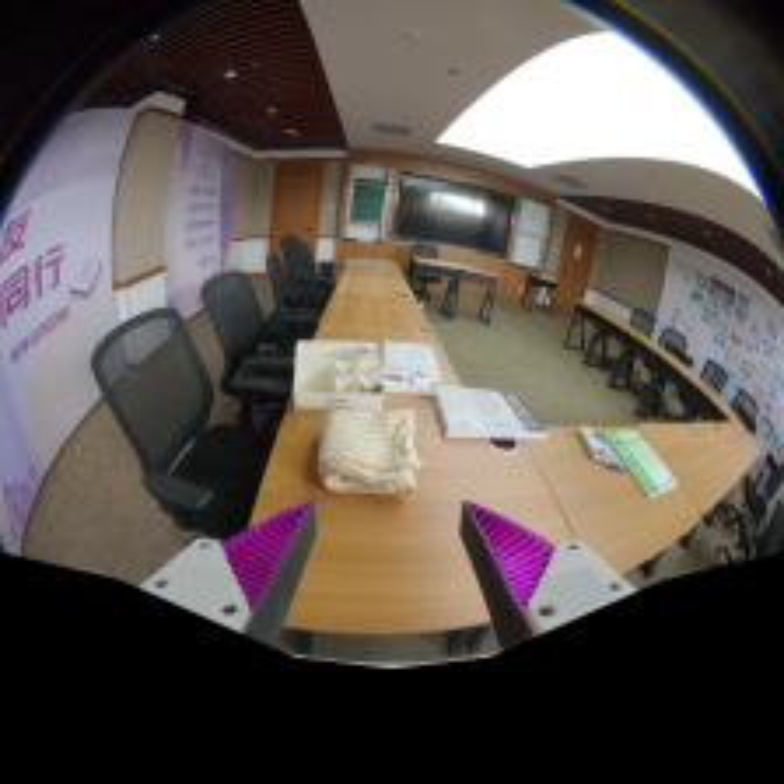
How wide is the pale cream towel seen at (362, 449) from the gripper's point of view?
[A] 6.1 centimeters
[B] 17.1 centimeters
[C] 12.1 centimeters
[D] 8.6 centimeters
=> [B] 17.1 centimeters
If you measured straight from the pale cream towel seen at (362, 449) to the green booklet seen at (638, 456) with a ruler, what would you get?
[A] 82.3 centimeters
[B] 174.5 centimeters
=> [A] 82.3 centimeters
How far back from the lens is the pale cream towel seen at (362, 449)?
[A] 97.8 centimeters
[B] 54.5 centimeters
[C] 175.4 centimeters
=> [B] 54.5 centimeters
